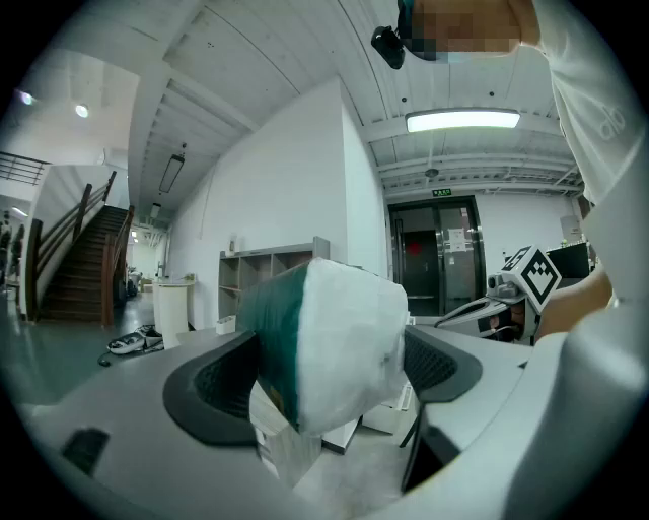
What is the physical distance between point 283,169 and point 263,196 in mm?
252

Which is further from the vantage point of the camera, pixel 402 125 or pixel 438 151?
pixel 438 151

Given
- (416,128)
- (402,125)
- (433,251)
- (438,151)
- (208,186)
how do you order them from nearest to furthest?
(416,128)
(402,125)
(438,151)
(208,186)
(433,251)

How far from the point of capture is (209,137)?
1.407 metres

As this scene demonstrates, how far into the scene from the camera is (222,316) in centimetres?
100.7

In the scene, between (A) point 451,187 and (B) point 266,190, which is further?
(A) point 451,187

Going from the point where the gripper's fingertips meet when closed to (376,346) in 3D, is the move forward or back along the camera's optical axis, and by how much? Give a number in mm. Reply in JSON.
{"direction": "back", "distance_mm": 36}

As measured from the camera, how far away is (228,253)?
101.1cm

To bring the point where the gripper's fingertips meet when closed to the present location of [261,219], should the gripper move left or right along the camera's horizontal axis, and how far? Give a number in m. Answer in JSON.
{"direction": "left", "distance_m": 0.468}

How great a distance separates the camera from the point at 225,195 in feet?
4.666

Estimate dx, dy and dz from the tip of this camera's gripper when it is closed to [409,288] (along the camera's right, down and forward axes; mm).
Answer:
(1592, 564, 2575)

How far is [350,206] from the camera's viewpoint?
77.0 centimetres

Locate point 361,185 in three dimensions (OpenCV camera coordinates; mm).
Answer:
(259, -517, 1031)

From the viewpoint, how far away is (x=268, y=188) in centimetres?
103.9

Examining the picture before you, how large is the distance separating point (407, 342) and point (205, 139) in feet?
8.744

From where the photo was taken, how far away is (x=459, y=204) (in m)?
2.301

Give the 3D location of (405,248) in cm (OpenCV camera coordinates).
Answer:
(156.1, -16.6, 280.4)

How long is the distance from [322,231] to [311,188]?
0.921ft

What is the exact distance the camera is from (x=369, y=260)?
1.047 meters

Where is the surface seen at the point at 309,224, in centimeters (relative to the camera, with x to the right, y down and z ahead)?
(-8.5, -17.1, 80.9)

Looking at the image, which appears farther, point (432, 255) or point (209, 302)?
point (432, 255)

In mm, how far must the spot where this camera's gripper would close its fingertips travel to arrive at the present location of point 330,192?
772

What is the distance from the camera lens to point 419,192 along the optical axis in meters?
2.425

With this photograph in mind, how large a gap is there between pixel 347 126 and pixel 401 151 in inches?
54.08

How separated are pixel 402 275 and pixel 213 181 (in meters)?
3.527

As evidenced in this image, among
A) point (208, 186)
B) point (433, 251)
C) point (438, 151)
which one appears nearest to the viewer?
point (438, 151)

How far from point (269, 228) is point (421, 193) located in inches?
109.32
